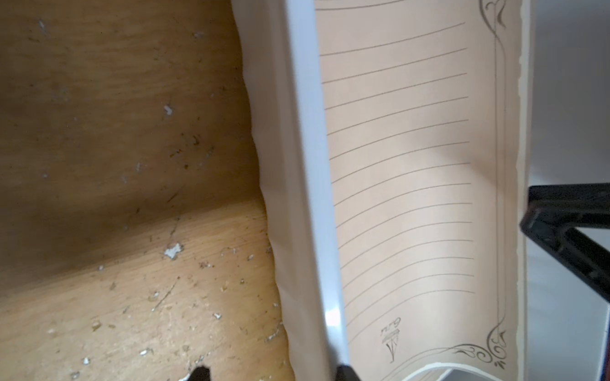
Quick one: depth of the surface at (218, 212)?
(A) 5 inches (B) 3 inches
A
Say the depth of the surface at (20, 287).
(A) 4 inches (B) 2 inches (C) 6 inches (D) 10 inches
A
farther from camera: the surface at (378, 48) or the surface at (5, 376)?
(A) the surface at (5, 376) (B) the surface at (378, 48)
B
I'd like the distance from the camera to the surface at (112, 339).
(A) 18 inches (B) 9 inches (C) 2 inches (D) 5 inches
D
What's the z-distance of the surface at (186, 72) from the camera?
(A) 10 inches (B) 23 inches (C) 5 inches
C
